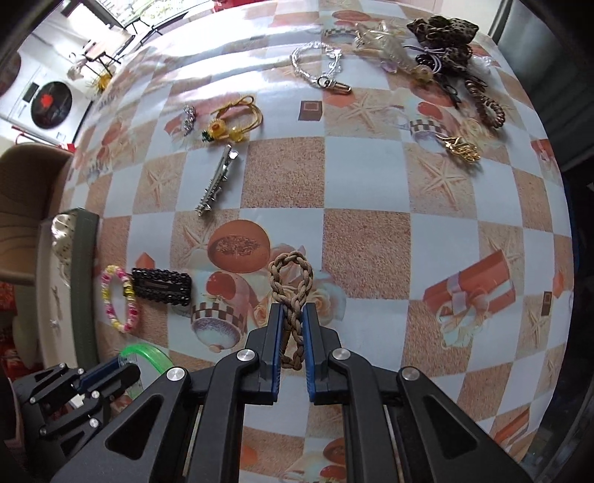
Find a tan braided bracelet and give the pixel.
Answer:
(291, 277)

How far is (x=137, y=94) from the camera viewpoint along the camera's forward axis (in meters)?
0.232

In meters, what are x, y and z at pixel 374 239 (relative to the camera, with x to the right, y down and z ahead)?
(0.060, -0.011, 0.157)

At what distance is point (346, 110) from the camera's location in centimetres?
17.0

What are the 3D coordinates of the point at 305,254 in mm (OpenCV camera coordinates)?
(11, 0, 165)

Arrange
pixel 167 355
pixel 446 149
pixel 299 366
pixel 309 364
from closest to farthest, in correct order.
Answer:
1. pixel 309 364
2. pixel 299 366
3. pixel 446 149
4. pixel 167 355

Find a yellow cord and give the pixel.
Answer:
(237,119)

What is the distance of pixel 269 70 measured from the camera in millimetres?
189

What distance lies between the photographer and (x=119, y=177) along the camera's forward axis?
214 mm

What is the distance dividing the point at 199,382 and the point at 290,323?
6.4 centimetres

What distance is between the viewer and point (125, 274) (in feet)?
0.615

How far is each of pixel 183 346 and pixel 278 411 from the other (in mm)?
99

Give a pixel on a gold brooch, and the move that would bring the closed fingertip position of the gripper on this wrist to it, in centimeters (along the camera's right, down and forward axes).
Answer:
(460,148), offset (15.1, -13.1, 1.7)

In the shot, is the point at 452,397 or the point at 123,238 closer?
the point at 452,397

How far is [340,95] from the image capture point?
6.78 inches

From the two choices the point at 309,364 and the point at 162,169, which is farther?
the point at 162,169

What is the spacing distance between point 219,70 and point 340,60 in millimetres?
144

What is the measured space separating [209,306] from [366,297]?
0.122 meters

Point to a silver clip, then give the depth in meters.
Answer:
(217, 182), 0.177 meters

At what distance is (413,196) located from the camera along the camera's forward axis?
0.154 metres

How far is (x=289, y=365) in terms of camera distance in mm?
126

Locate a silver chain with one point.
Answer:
(319, 68)
